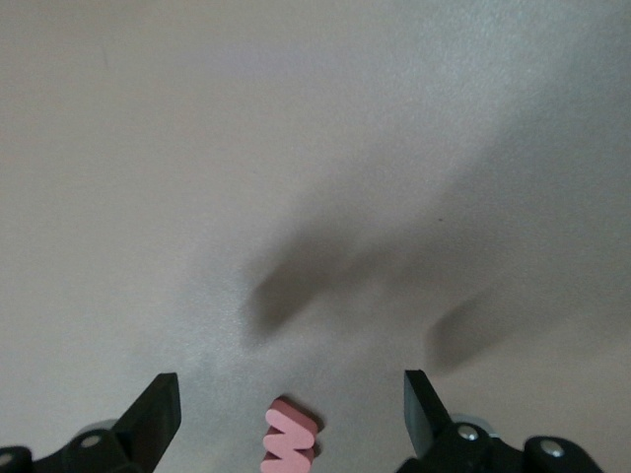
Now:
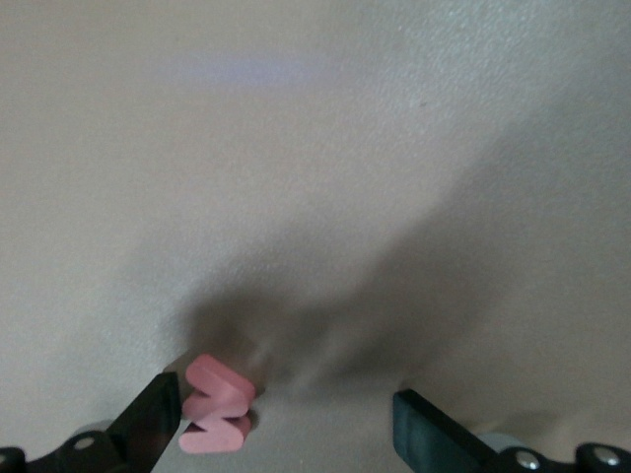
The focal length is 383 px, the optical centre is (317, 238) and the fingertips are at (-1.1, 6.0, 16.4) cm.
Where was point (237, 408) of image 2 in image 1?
[306, 442]
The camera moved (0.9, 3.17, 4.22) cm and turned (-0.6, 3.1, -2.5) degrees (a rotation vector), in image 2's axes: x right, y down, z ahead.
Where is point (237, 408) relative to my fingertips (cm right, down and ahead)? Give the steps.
Same point in image 1: (306, 442)
Lens distortion: small
Corrected for the turn = (306, 442) rotated by (0.6, -3.1, 2.5) degrees = (277, 436)
Parallax in x = 277 - 237 = 40 px
Pixels from centre = 277 - 317 = -40 px
Depth = (focal length × move right - pixels from centre × move ahead) / parallax = (383 × 0.9 - (-40) × 4.22) / 40 = (344.7 - (-168.8)) / 40 = 513.5 / 40 = 12.8 cm
Right of the camera = (x - centre x) × depth / focal length = (237 - 317) × 12.8 / 383 = -2.7 cm
Down from the camera = (y - centre y) × depth / focal length = (408 - 238) × 12.8 / 383 = 5.7 cm
Offset = (right, down, depth) - fingertips = (-2.7, 5.7, 12.8) - (-1.1, 6.0, 16.4) = (-1.6, -0.3, -3.6) cm
Between the fingers? maybe
